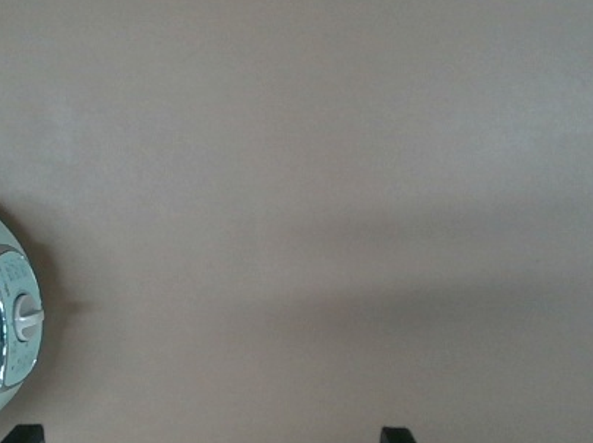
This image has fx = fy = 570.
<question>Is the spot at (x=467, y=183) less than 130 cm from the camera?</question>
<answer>yes</answer>
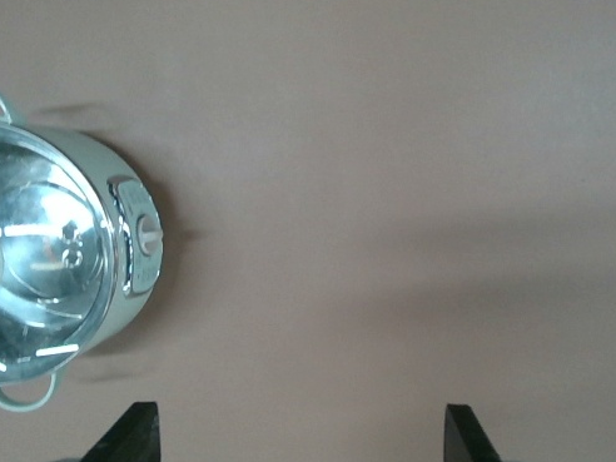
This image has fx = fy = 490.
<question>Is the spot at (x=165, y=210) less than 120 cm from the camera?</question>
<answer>yes</answer>
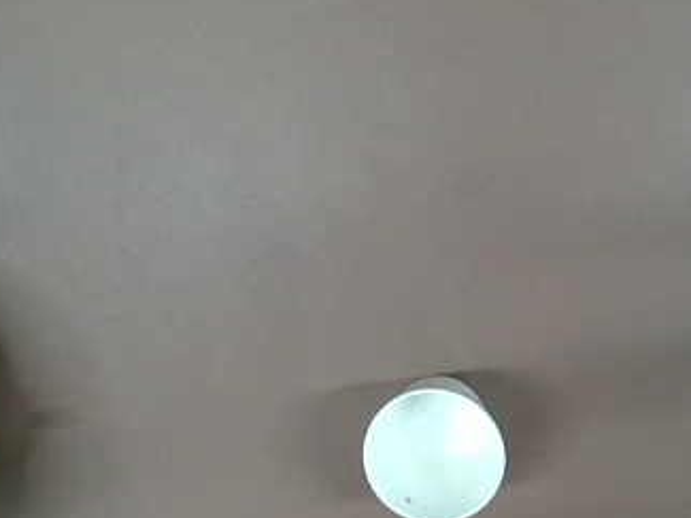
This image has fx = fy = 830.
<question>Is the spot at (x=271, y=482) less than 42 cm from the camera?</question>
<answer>no</answer>
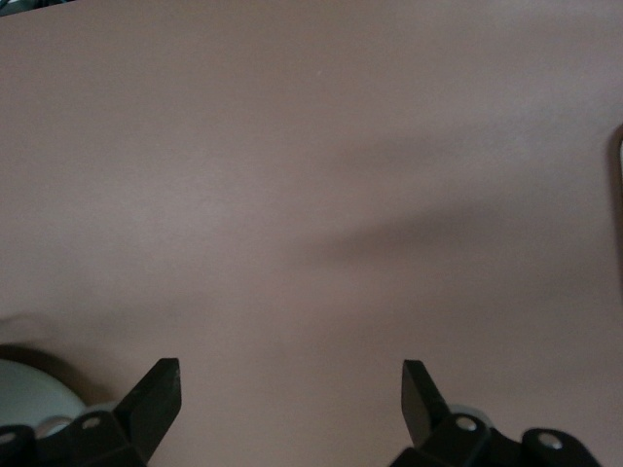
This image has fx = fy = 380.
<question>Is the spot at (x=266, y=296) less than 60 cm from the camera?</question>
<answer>yes</answer>
